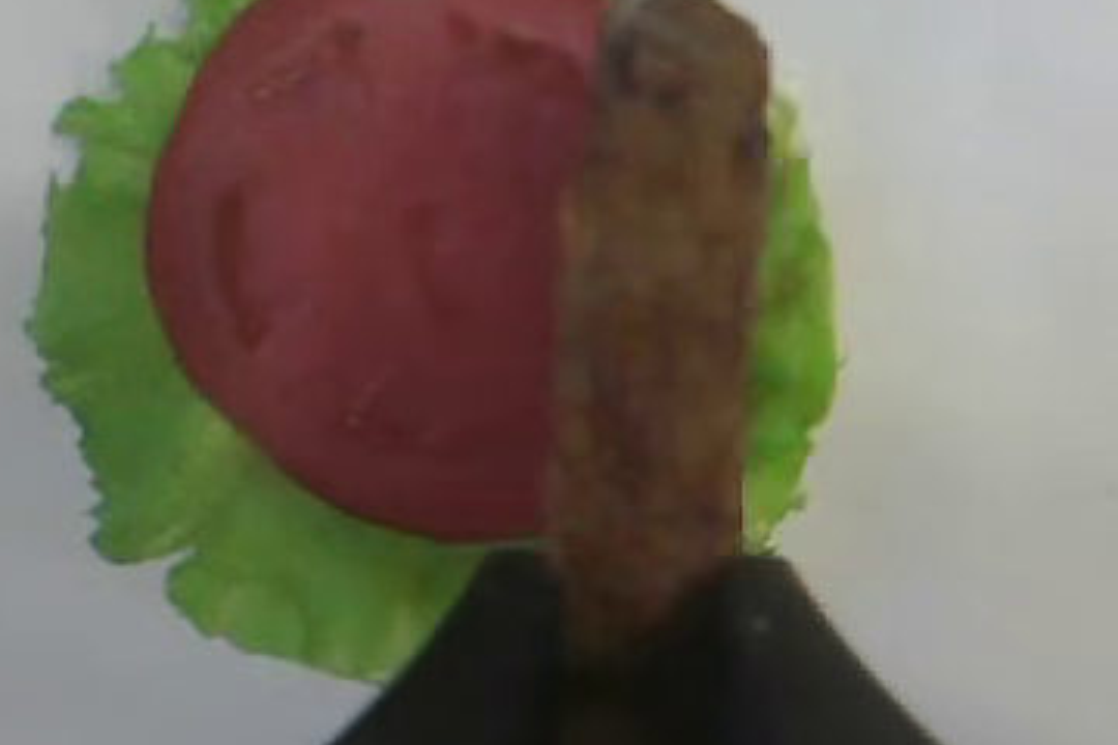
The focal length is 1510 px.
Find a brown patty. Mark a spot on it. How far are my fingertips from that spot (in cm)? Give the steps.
Where the fingertips would meet: pixel (636, 669), depth: about 12.2 cm
Brown patty: pixel (656, 327), depth: about 11.2 cm
Forward = object depth - fingertip depth = 11.2 - 12.2 = -1.0 cm
Right of the fingertips: about 0.2 cm
Down from the fingertips: about -2.8 cm
Total distance = sqrt(forward^2 + right^2 + down^2) = sqrt((-1.0)^2 + 0.2^2 + (-2.8)^2) = 3.0 cm
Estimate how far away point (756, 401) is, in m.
0.217
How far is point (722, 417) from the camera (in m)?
0.114
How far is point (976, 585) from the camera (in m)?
0.238
